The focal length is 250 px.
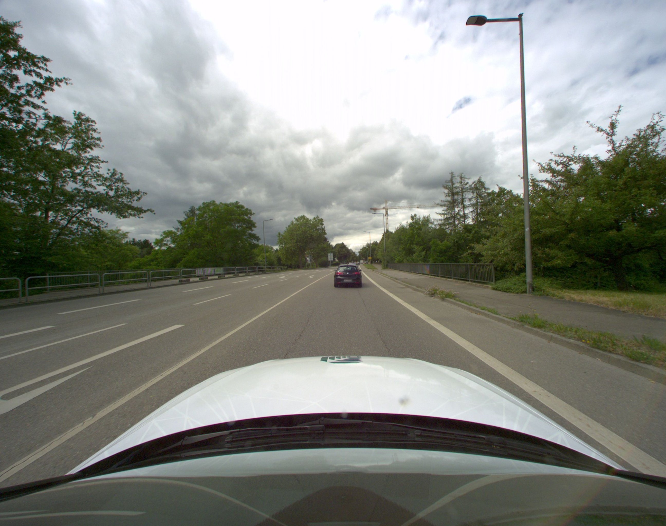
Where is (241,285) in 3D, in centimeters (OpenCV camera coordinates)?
(-661, 166, 1719)

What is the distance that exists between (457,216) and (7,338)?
4274cm

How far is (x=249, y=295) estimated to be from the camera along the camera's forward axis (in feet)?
39.0

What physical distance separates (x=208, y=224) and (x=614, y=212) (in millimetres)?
43743

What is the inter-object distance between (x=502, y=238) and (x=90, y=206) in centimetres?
2881

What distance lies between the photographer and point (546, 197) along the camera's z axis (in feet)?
39.7

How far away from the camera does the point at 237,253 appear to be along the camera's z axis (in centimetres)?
4117

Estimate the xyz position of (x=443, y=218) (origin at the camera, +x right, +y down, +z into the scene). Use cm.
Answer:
(1649, -656, 3877)

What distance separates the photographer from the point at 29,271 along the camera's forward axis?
49.4 feet

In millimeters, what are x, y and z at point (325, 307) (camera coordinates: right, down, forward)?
(-392, 1538, 8412)

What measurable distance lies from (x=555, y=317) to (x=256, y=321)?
23.8 feet

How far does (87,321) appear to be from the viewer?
683 cm

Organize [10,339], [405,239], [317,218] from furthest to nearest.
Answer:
[317,218], [405,239], [10,339]

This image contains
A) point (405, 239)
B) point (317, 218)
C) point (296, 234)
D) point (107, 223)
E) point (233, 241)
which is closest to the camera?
point (107, 223)

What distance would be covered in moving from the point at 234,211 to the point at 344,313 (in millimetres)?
34210

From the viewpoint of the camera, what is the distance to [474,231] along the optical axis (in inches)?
1291

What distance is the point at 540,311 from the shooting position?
6.43 m

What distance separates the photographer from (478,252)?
15.1m

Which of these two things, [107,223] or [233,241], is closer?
[107,223]

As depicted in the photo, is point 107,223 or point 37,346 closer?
point 37,346

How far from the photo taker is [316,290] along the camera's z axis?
45.6 ft

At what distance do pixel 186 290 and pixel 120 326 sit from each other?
29.3ft
